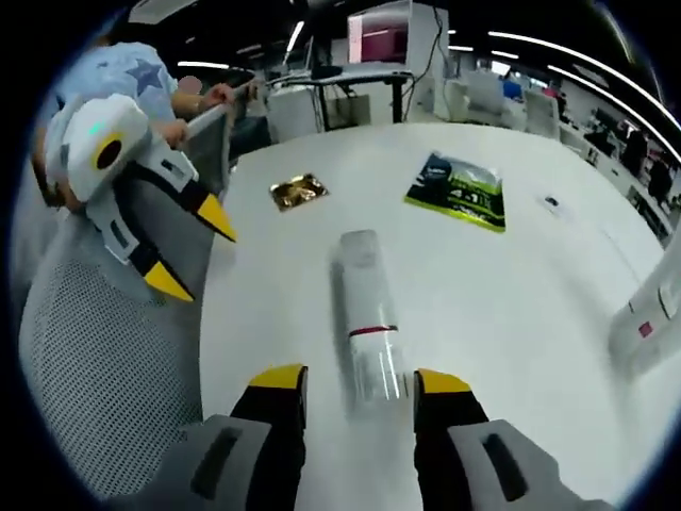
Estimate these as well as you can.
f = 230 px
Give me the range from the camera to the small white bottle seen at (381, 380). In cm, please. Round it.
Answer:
10 cm
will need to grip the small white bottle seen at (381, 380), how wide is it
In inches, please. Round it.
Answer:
1 in
